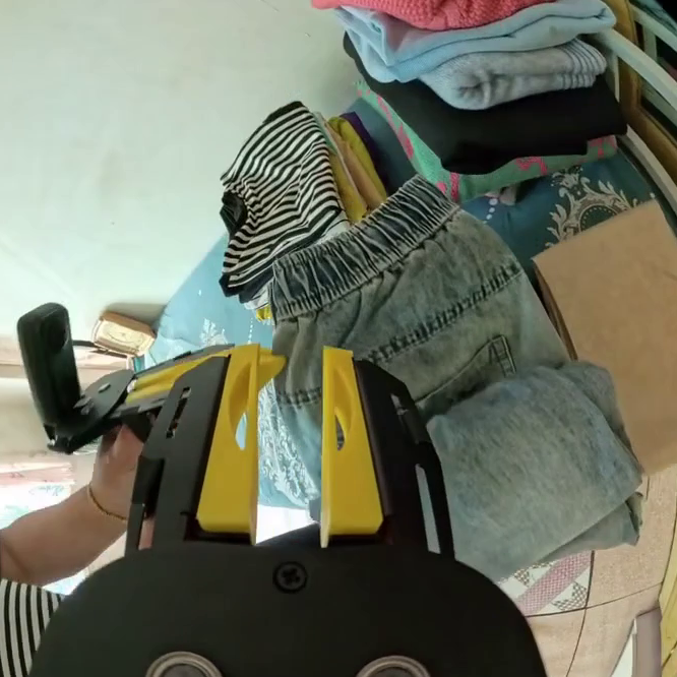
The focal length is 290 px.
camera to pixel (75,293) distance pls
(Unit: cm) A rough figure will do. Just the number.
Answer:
94
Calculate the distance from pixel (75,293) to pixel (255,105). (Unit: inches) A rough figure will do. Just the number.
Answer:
44
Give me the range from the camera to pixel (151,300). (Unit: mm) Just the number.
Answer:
1215
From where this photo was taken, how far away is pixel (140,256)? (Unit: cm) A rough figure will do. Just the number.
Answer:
93
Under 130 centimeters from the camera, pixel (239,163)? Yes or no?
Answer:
Yes
